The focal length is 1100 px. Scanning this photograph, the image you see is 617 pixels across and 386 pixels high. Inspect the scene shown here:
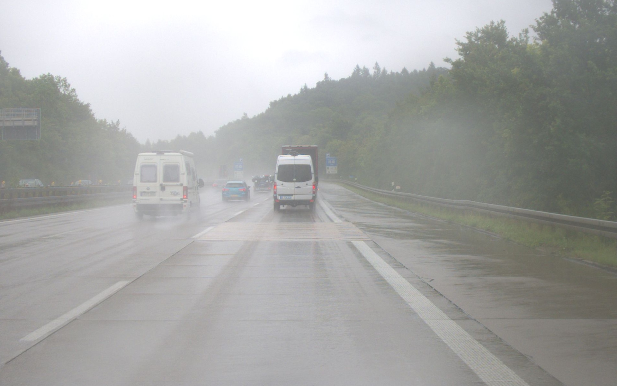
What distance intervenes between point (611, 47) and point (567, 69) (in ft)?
8.97

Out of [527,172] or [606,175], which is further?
[527,172]

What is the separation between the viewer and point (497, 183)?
190 ft

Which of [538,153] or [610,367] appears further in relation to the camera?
[538,153]

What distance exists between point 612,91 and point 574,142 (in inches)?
93.6

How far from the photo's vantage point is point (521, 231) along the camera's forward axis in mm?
27541

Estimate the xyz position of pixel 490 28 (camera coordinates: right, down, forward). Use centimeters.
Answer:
(1050, -910, 6272)

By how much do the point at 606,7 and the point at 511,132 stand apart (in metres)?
9.02

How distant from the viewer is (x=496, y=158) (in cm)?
5282

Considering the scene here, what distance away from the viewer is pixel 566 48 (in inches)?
1689

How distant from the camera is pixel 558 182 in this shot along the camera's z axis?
141 feet

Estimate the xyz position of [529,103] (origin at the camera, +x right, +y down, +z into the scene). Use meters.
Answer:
(8.67, -3.31, 42.72)

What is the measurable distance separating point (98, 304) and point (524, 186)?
35.2m

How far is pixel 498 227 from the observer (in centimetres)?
2971

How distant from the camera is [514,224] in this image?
2938 centimetres

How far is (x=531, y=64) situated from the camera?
45.4m

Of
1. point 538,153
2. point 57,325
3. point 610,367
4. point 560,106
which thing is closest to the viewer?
point 610,367

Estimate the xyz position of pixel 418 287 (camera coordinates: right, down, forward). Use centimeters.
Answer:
(156, 136, 1538)

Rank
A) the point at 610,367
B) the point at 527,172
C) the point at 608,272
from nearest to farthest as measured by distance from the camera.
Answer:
1. the point at 610,367
2. the point at 608,272
3. the point at 527,172

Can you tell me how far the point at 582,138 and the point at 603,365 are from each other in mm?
32829

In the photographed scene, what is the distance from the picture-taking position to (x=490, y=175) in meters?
58.0

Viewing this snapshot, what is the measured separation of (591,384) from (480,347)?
74.0 inches

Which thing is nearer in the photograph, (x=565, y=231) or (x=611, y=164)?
(x=565, y=231)
